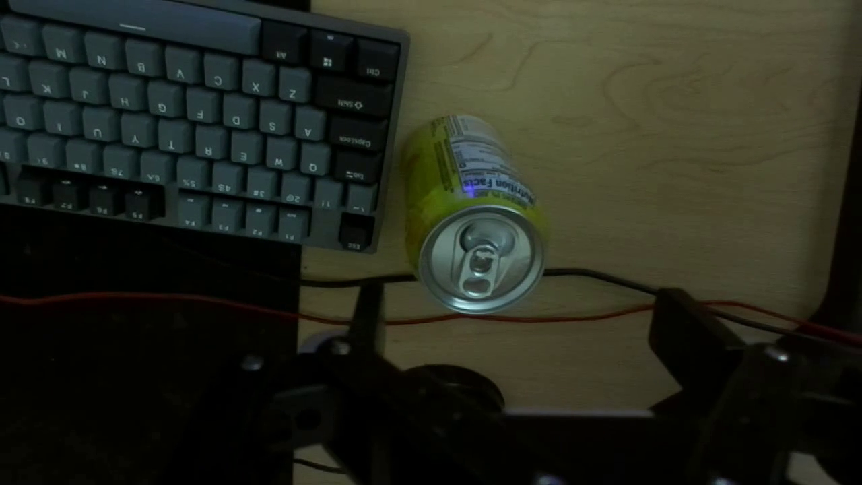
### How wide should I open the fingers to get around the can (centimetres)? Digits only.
6.0

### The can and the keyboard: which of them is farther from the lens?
keyboard

